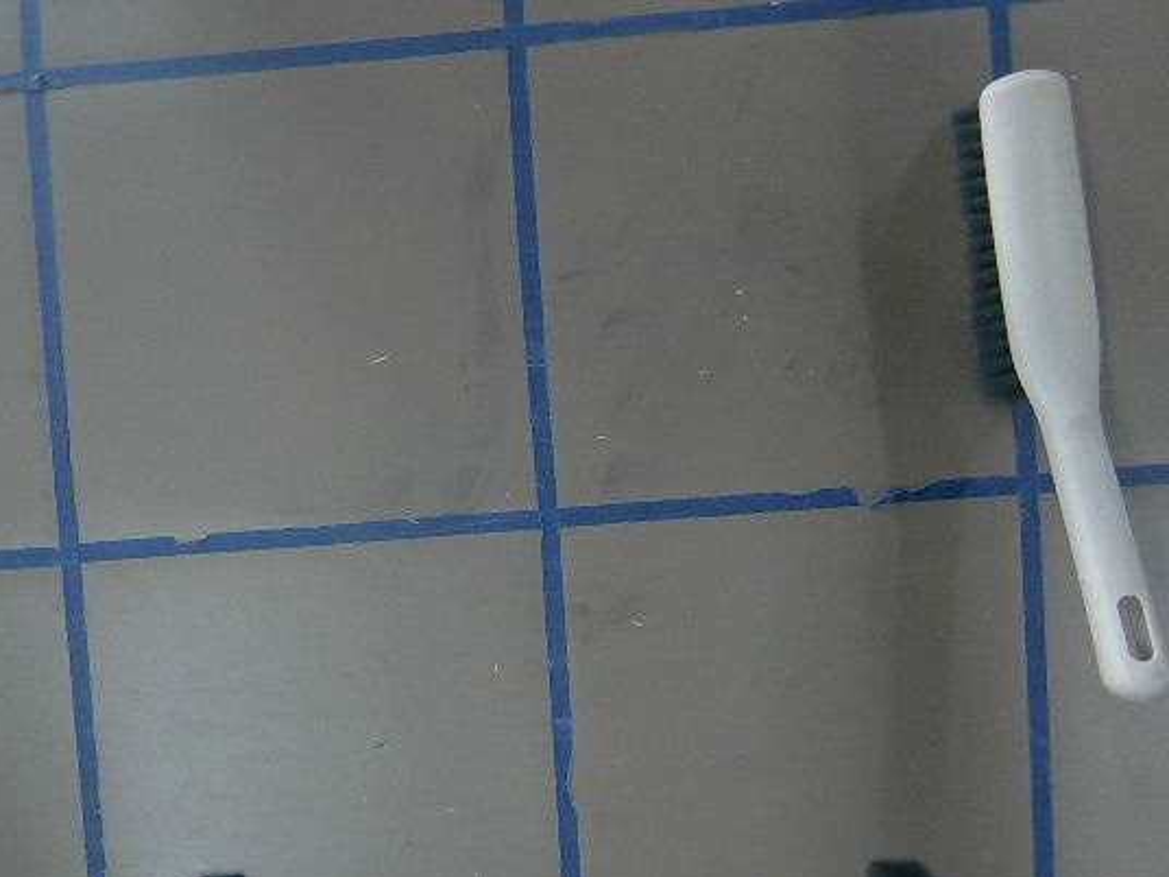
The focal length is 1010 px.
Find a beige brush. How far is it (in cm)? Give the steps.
Pixel: (1052, 330)
Endpoints: (999, 80), (1102, 680)
Size in pixels = √((1102 − 999)² + (680 − 80)²) = 609 px
Actual size ≈ 26.7 cm
Distance from the camera = focal length × actual size ÷ size in pixels = 1010 × 26.7 ÷ 609 = 44.3 cm
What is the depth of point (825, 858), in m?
0.514
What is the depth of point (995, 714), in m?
0.507
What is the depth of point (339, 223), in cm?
50.7
